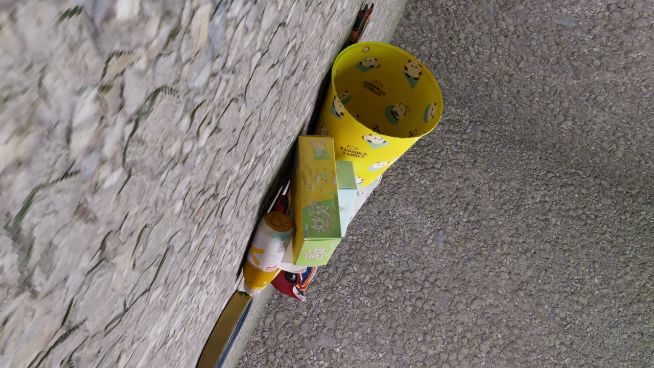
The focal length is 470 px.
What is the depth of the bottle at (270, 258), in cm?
91.0
